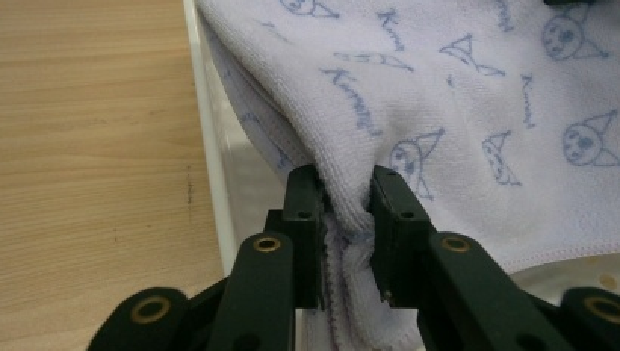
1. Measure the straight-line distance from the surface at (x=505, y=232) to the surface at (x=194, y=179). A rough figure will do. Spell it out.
eighteen centimetres
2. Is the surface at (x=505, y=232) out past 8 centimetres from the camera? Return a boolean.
true
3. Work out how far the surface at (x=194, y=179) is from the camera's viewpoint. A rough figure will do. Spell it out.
twenty-two centimetres
